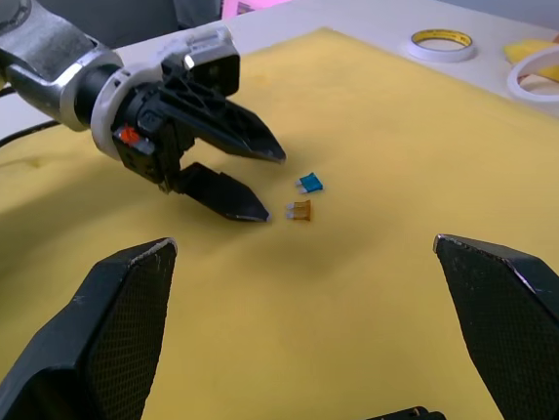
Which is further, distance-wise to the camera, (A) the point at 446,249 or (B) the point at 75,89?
(B) the point at 75,89

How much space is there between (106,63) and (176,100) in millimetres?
81

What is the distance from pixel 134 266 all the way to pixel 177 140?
18.8 centimetres

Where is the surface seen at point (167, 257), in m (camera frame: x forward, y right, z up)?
(0.097, -0.029, -0.012)

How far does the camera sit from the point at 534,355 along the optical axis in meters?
0.066

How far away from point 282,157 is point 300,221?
0.080m

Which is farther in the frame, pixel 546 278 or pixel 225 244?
pixel 225 244

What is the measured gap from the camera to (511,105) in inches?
15.58

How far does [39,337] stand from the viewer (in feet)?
0.193

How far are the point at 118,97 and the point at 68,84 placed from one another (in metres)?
0.038

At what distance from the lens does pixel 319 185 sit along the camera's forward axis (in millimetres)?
303

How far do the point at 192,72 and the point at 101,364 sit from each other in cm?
23.9

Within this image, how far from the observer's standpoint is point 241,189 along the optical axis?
0.915 ft

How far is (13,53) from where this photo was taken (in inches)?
9.37

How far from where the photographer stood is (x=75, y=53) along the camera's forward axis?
0.833 ft

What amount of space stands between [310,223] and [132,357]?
0.711 feet

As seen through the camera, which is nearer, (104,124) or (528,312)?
(528,312)

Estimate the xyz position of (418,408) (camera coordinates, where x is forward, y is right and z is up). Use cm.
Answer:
(17.0, 6.2, -8.9)

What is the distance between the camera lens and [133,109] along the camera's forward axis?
0.238 metres

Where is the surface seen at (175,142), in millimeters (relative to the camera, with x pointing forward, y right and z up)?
(248, -68, 44)

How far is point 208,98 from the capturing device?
0.714 feet

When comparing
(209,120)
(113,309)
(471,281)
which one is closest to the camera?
(113,309)

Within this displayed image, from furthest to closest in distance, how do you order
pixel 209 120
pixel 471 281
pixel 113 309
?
pixel 209 120 → pixel 471 281 → pixel 113 309
